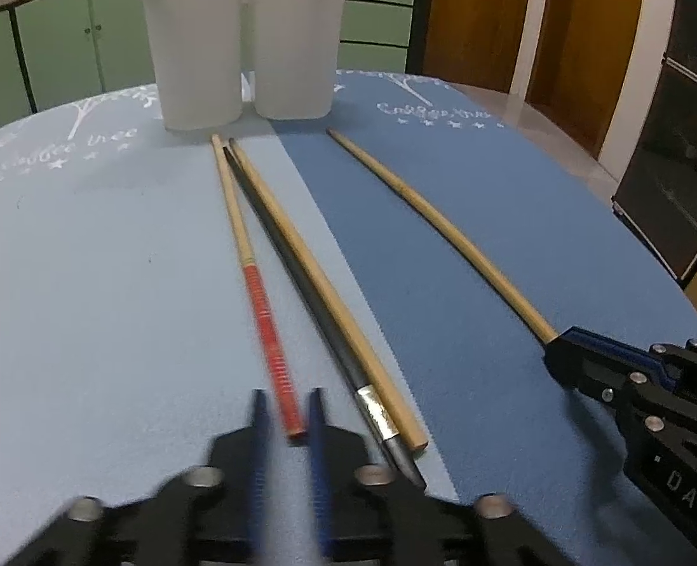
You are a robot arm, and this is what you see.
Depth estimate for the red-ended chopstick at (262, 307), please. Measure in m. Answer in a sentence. Measured from the camera, the red-ended chopstick at (262, 307) is 0.151 m away.
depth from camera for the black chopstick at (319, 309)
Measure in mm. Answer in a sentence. The distance from the camera to the black chopstick at (319, 309) is 153 mm.
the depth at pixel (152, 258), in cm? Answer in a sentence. The camera sees pixel (152, 258) at a depth of 16.8 cm.
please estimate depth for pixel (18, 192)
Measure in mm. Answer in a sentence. The depth of pixel (18, 192) is 199 mm.
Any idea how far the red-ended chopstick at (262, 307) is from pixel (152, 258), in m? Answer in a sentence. Measured point to point, the red-ended chopstick at (262, 307) and pixel (152, 258) are 0.064 m apart.
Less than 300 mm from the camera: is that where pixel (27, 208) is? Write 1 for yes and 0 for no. 1
